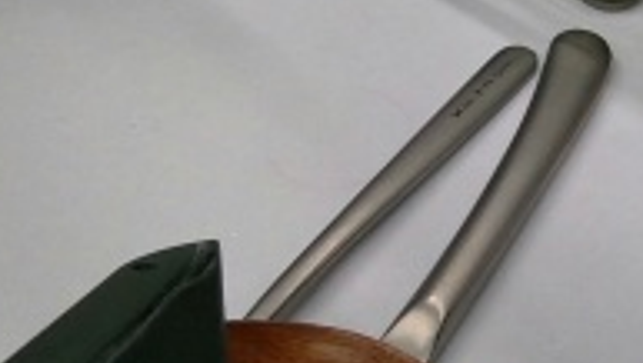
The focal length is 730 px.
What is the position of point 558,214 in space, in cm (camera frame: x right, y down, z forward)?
(5.6, 0.8, 16.5)

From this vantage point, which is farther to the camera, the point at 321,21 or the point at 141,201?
the point at 321,21

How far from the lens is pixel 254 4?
0.25m

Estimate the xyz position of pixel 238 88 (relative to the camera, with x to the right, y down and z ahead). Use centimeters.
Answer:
(-2.3, -2.7, 22.0)

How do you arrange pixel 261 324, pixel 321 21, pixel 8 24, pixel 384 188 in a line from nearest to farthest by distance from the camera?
pixel 261 324 → pixel 384 188 → pixel 321 21 → pixel 8 24

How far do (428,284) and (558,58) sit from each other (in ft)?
0.27

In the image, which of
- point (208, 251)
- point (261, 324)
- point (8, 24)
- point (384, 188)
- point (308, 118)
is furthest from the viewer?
point (8, 24)

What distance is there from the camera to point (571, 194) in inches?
6.63

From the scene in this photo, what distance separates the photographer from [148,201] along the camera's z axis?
7.60 inches

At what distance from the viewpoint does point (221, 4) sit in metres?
0.26

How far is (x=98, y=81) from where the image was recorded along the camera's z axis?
0.772 ft

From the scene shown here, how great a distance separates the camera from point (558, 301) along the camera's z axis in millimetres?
148

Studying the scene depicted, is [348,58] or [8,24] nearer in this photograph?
[348,58]

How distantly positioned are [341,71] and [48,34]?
10.5 cm

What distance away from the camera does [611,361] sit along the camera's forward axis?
0.444 ft

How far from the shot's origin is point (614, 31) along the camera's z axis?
208 millimetres

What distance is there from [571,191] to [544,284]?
0.03 meters

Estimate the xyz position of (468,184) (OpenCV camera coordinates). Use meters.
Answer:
(0.036, 0.001, 0.176)

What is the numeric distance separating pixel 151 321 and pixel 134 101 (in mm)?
160

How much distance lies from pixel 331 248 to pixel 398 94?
0.06 metres

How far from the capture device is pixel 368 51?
0.727 feet

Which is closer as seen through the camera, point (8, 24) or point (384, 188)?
point (384, 188)
